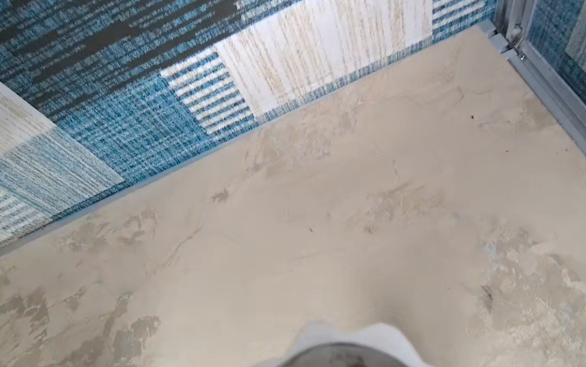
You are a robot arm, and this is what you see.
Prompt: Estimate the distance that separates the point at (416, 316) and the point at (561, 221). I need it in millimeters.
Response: 154

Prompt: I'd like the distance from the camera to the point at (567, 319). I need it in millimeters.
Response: 262

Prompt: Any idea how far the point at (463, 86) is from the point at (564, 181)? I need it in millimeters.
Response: 148

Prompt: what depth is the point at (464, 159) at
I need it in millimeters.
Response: 360

